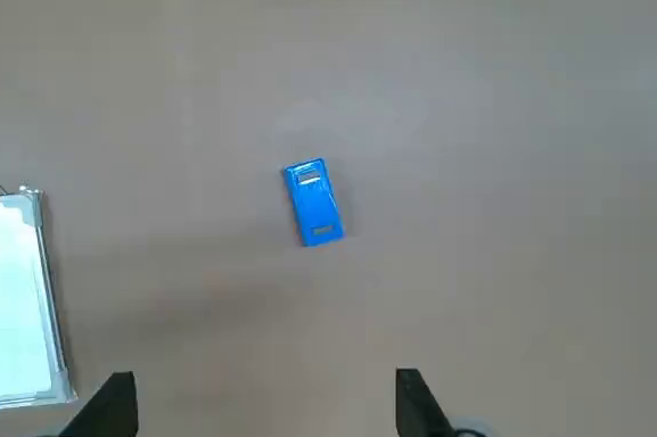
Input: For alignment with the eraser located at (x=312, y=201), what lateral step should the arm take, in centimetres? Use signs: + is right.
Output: 3
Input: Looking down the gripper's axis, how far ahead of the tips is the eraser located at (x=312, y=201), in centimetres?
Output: 42
